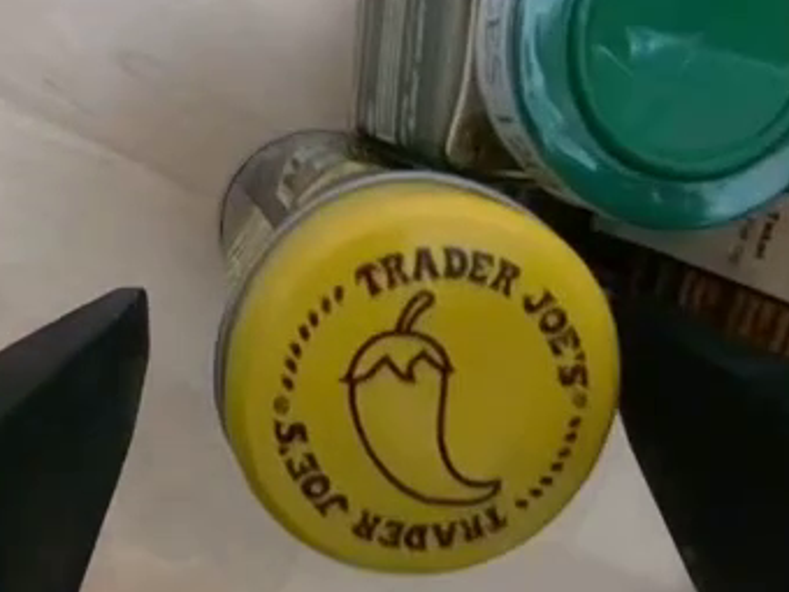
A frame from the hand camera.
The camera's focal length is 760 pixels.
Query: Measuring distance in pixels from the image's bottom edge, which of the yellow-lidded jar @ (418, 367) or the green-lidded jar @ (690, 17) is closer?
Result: the yellow-lidded jar
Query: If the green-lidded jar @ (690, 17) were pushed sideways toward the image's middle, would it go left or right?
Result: left
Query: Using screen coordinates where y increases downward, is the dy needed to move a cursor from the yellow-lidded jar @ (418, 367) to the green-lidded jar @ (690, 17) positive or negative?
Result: negative
